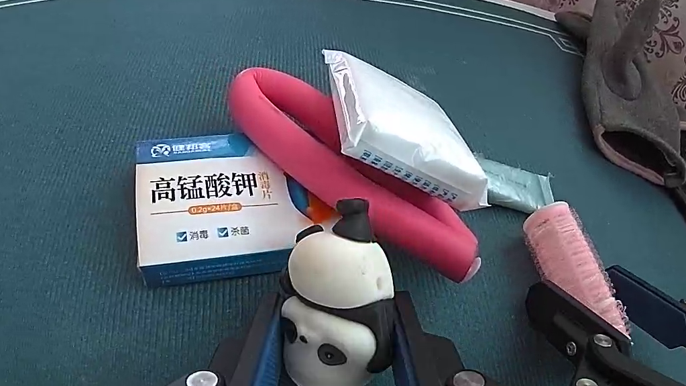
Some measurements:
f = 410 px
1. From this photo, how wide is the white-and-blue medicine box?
About 62 millimetres.
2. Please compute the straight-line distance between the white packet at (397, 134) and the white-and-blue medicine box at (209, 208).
About 66 millimetres.
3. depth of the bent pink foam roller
About 138 millimetres.
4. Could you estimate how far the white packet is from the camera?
About 123 millimetres.
